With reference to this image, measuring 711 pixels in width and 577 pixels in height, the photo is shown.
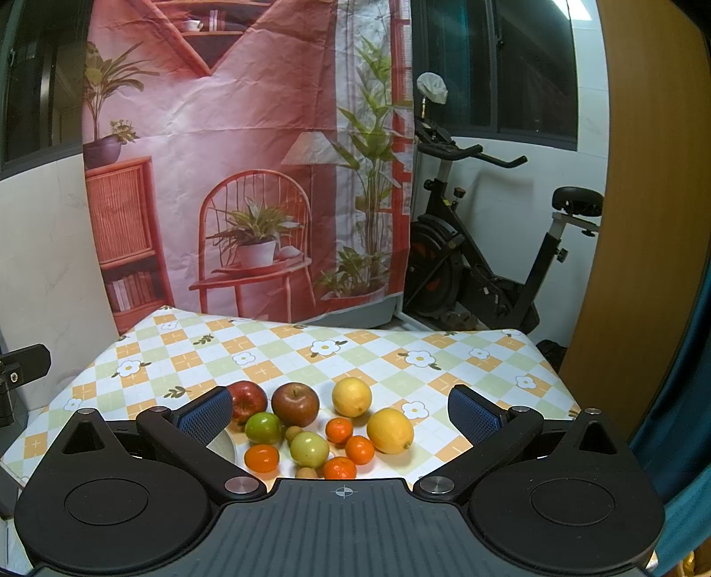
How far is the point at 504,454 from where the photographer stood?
0.212ft

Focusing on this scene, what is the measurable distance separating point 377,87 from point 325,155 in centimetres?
38.0

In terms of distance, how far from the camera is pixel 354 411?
0.44 meters

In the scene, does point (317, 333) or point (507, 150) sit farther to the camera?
point (507, 150)

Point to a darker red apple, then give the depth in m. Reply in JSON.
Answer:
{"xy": [295, 404], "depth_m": 0.423}

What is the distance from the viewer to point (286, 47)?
2.756ft

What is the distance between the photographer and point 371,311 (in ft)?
4.98

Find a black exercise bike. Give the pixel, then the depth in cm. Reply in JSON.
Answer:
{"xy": [480, 266], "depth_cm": 124.7}

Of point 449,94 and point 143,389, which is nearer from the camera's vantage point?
point 143,389

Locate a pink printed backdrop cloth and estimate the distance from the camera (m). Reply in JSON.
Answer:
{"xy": [249, 155], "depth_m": 0.948}

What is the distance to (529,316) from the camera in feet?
3.90

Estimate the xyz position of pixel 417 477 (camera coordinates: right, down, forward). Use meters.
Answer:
(0.095, 0.204, 0.364)

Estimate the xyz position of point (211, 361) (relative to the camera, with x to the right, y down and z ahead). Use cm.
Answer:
(-24.1, 9.5, 58.4)

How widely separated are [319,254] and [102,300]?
2.922 ft

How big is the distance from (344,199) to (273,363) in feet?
2.71

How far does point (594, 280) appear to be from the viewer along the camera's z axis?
66.5 cm

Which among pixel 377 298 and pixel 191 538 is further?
pixel 377 298

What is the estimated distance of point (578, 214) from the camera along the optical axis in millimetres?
881

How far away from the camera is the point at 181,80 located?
720mm

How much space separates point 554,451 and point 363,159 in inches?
50.89
